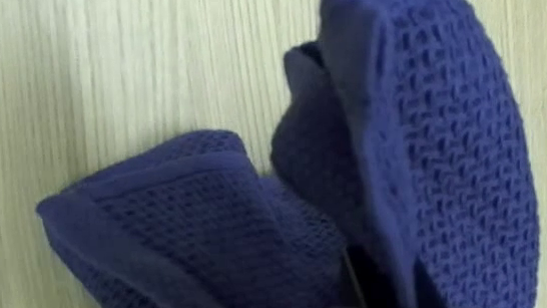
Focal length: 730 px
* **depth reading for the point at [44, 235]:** 27.4 cm.
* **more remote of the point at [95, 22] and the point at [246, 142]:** The point at [246, 142].
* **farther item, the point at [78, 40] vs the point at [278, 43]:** The point at [278, 43].
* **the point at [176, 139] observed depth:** 29.8 cm.
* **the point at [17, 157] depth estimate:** 26.8 cm.
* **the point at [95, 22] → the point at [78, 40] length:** 1.0 cm.
